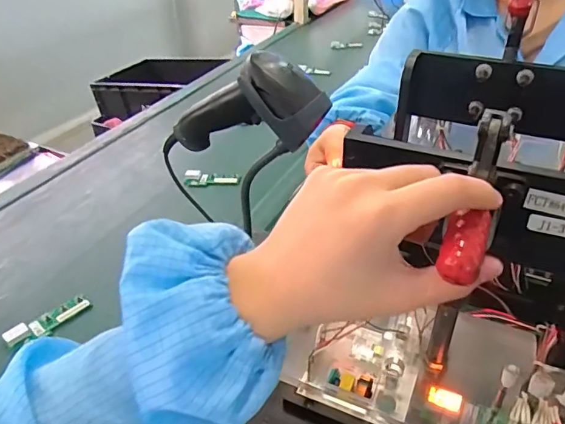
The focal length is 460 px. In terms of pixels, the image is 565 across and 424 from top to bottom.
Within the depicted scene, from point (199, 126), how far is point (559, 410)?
41.3 cm

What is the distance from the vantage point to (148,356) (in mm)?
222

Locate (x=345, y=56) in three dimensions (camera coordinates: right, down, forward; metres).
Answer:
(0.187, -0.464, 1.375)

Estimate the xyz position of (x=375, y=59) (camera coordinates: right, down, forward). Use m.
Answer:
(0.170, -0.276, 0.832)

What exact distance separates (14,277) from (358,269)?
0.608 meters

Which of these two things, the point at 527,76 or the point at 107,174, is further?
the point at 107,174

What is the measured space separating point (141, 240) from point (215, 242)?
0.128 feet

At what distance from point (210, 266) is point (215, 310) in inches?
1.12

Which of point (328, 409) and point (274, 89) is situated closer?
point (328, 409)

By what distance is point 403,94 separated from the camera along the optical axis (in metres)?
0.504

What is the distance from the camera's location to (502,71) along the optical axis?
488 mm

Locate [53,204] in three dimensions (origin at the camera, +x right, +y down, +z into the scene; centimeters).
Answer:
(-38.9, -1.3, 80.3)

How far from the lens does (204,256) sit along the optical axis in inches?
9.76

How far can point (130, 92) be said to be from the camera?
6.611 ft

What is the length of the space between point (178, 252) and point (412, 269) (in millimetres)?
119

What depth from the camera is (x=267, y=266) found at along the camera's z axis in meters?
0.245

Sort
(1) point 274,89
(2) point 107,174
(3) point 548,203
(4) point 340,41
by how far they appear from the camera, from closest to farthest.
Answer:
(3) point 548,203 → (1) point 274,89 → (2) point 107,174 → (4) point 340,41

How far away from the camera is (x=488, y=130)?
0.253 metres

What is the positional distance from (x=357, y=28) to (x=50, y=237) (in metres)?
1.222

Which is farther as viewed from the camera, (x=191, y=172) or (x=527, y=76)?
(x=191, y=172)

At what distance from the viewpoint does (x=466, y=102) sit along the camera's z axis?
510mm

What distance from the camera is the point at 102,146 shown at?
972 millimetres

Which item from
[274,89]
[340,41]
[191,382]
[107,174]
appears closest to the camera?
[191,382]
